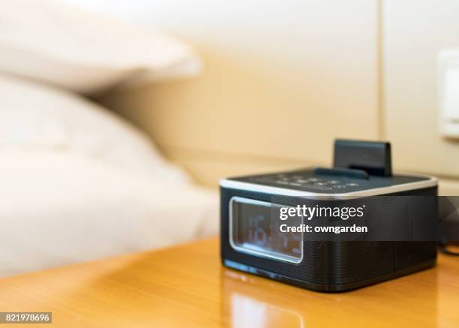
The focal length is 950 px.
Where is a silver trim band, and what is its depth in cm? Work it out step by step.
Position in the image: (329, 196)
Endpoints: (220, 185), (437, 184)
Apparent size = √((437 − 220)² + (185 − 184)²) = 217 px
Real size ≈ 20.6 cm
Depth = focal length × real size ÷ apparent size = 950 × 20.6 ÷ 217 = 90.2 cm
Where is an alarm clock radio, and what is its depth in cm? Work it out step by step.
Position in the image: (323, 255)
Endpoints: (221, 231), (436, 212)
Apparent size = √((436 − 221)² + (231 − 212)²) = 216 px
Real size ≈ 20.5 cm
Depth = focal length × real size ÷ apparent size = 950 × 20.5 ÷ 216 = 90.2 cm
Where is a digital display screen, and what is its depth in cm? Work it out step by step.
Position in the image: (263, 230)
Endpoints: (230, 206), (301, 257)
Apparent size = √((301 − 230)² + (257 − 206)²) = 87 px
Real size ≈ 8.4 cm
Depth = focal length × real size ÷ apparent size = 950 × 8.4 ÷ 87 = 91.7 cm
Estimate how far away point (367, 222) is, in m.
0.86
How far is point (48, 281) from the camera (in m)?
0.92
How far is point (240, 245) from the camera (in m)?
0.94
